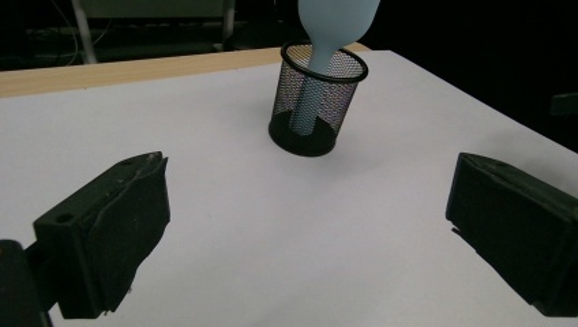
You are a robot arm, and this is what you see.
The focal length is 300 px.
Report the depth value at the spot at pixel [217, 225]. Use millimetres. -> ~246 mm
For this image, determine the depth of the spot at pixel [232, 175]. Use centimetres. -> ~29.2 cm
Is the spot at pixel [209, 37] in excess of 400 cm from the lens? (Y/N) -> N
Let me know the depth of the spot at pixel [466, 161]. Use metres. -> ~0.086 m
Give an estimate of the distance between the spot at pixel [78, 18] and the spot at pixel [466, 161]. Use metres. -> ~1.698 m
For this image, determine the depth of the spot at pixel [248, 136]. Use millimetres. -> ~339 mm
